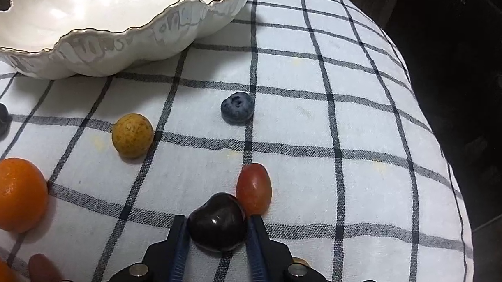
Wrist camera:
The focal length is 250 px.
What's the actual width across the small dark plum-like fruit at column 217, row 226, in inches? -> 1.1 inches
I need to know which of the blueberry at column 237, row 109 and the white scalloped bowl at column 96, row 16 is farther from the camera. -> The white scalloped bowl
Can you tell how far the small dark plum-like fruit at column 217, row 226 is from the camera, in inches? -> 4.4 inches
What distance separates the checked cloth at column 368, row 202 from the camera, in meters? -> 0.135 meters
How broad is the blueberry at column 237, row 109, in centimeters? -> 2.2 centimeters
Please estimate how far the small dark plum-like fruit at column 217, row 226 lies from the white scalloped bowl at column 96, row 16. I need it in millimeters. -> 272 millimeters
